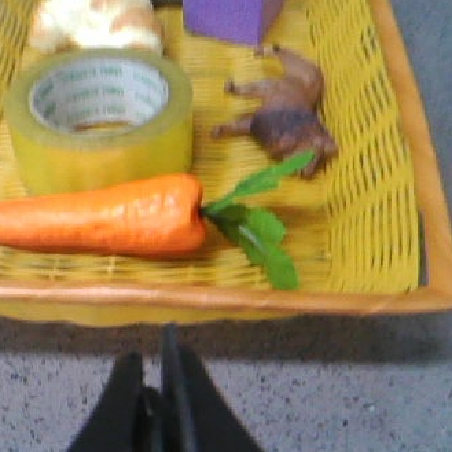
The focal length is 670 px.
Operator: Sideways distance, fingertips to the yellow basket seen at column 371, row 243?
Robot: right by 107 millimeters
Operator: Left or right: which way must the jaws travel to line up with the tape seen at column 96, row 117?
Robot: left
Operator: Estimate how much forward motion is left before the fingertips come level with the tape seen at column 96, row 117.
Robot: roughly 342 millimeters
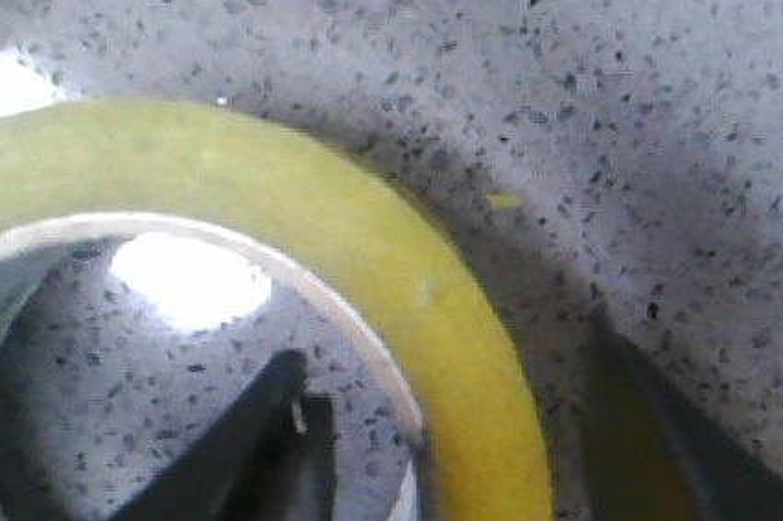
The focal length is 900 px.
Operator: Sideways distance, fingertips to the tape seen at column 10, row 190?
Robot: left by 56 millimeters
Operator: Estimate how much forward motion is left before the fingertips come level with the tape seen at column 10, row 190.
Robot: roughly 7 millimeters
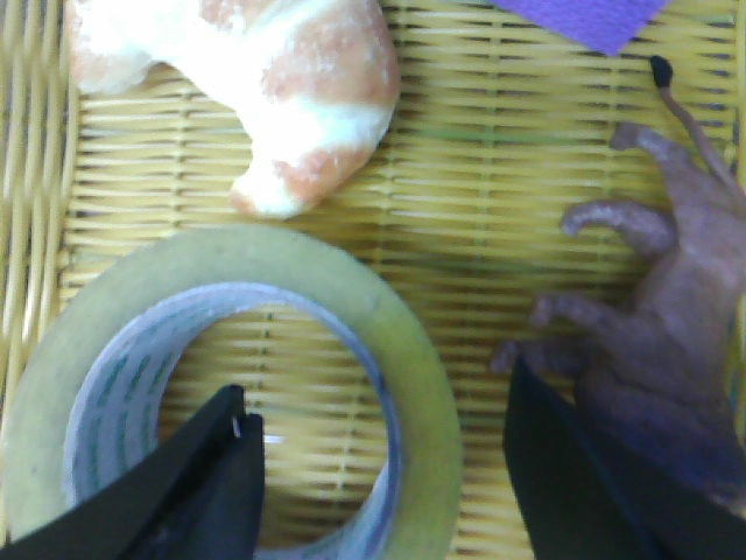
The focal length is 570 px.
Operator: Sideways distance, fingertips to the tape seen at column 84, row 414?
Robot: left by 74 millimeters
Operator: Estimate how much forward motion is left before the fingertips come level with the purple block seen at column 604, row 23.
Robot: roughly 88 millimeters
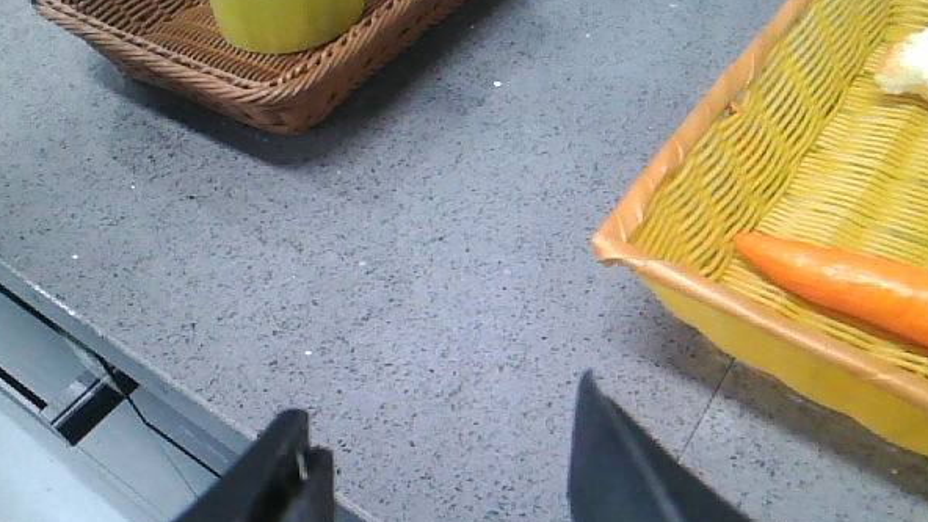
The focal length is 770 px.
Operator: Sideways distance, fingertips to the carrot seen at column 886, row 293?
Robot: right by 191 millimeters
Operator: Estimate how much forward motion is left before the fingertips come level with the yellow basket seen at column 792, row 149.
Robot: roughly 330 millimeters
